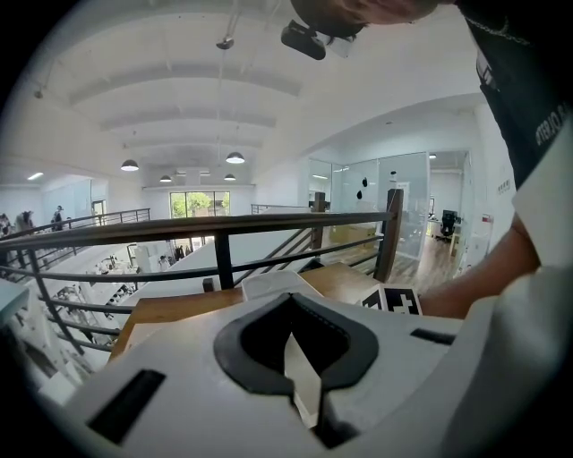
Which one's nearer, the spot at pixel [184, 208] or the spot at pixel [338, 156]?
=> Pretty sure it's the spot at pixel [338, 156].
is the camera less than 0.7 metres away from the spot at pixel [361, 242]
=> no
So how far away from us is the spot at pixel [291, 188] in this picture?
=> Approximately 3.69 metres.
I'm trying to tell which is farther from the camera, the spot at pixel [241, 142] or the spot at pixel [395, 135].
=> That's the spot at pixel [241, 142].
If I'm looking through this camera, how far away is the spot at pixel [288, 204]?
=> 3.93 metres, roughly.
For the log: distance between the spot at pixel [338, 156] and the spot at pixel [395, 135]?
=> It's about 1.77 metres.
